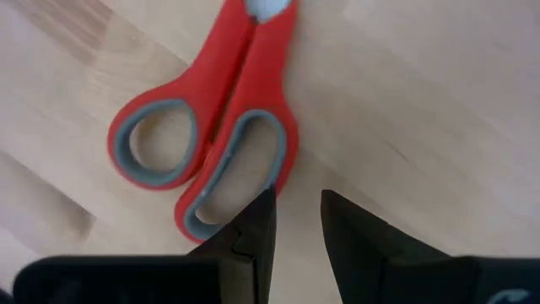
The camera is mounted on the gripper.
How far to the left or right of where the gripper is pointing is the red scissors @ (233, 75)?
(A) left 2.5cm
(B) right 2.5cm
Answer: (A) left 2.5cm
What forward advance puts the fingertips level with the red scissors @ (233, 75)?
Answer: 1.3cm.
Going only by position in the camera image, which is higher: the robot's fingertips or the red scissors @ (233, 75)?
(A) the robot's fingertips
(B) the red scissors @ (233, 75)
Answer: (B) the red scissors @ (233, 75)
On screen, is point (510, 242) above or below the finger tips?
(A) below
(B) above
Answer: (A) below
